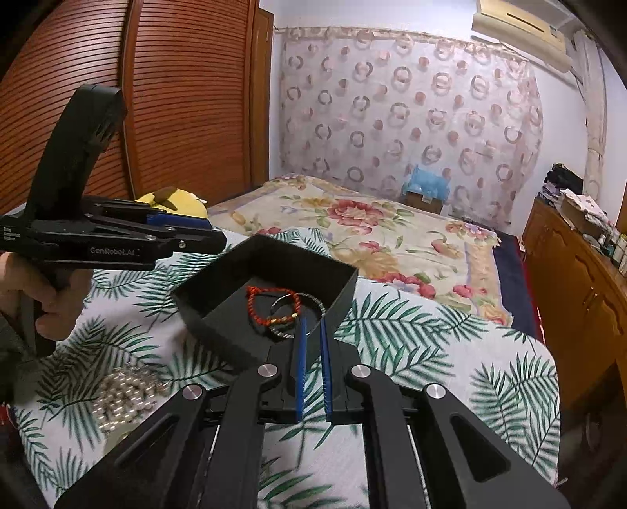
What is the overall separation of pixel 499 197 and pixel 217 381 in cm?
212.5

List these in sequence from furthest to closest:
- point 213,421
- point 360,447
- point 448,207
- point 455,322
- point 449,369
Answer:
point 448,207 > point 455,322 > point 449,369 > point 360,447 > point 213,421

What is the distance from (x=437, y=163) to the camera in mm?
1627

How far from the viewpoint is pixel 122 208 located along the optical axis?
0.147 metres

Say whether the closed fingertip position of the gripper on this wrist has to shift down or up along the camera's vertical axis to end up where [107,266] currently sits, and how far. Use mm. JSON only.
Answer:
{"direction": "up", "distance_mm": 36}

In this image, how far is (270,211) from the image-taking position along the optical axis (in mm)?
1063

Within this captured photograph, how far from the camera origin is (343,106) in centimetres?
169.9

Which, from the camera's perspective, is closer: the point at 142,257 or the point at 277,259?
the point at 142,257

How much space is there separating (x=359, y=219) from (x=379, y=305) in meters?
0.880

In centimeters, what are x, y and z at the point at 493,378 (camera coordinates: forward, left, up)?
(17.3, -18.5, -11.6)

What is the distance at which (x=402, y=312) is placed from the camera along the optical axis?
252 millimetres

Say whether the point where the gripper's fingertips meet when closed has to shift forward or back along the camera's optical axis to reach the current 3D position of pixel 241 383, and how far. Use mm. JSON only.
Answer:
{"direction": "back", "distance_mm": 59}

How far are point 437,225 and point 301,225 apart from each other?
0.679 m

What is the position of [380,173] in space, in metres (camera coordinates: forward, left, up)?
(1.888, -0.578, 0.771)

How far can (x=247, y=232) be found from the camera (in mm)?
913

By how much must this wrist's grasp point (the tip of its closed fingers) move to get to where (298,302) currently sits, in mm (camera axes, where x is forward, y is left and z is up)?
(113, 16, -3)

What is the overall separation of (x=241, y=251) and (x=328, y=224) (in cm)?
81.2

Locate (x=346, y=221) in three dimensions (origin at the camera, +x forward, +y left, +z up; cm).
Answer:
(106.4, -15.3, 19.0)

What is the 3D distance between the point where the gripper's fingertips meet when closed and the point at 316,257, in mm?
120

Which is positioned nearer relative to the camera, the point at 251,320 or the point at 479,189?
the point at 251,320

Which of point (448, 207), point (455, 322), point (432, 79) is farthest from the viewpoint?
point (448, 207)

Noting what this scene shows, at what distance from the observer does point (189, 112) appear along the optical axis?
2.605ft

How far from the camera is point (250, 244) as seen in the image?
26.7cm

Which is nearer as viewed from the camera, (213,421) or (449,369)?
(213,421)

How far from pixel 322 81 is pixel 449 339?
2.168 meters

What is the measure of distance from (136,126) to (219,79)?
48.9 cm

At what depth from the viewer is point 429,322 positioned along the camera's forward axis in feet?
0.787
